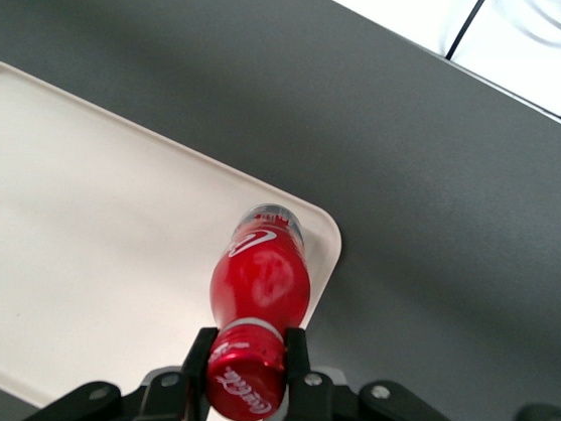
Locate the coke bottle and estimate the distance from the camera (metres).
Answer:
(258, 280), 0.163 metres

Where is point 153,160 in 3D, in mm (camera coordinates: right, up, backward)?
(-114, 45, -347)

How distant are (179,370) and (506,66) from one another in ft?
1.272

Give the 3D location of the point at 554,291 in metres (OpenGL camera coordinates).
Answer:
(0.246, -0.073, -0.350)

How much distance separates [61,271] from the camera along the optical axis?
1.128 ft

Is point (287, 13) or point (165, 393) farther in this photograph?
point (287, 13)

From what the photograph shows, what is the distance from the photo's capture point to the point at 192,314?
344mm

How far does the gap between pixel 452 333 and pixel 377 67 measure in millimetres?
248

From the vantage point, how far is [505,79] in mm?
363

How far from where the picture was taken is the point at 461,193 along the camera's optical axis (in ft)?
1.146

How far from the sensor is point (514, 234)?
350 millimetres

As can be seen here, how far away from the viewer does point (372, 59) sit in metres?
0.349

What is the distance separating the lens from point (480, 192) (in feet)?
1.146

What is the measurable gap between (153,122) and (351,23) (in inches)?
7.80

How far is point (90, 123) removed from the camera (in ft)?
1.138

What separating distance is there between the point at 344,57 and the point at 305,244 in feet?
0.558

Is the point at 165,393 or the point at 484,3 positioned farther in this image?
the point at 484,3
